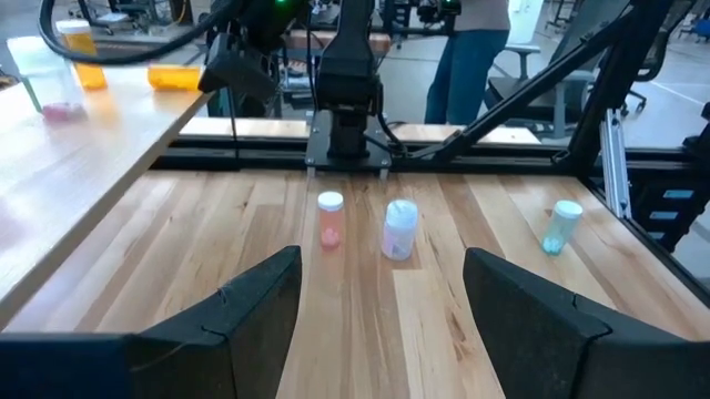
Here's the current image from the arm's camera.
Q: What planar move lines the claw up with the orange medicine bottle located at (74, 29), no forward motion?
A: Left by 284mm and up by 95mm.
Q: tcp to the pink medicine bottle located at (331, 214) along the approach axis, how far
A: Approx. 255mm.
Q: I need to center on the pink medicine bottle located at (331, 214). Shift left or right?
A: Left.
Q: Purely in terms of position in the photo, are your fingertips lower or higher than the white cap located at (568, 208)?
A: Lower.
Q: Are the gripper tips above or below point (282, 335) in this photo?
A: Above.
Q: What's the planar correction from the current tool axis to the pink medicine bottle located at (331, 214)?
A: Left by 39mm and down by 86mm.
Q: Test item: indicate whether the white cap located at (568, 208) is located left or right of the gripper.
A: Right.
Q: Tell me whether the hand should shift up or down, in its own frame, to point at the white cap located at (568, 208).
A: Down.
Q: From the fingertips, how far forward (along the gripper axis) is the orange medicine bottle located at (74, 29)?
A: Approx. 281mm.
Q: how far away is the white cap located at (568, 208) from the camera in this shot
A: Approx. 380mm.
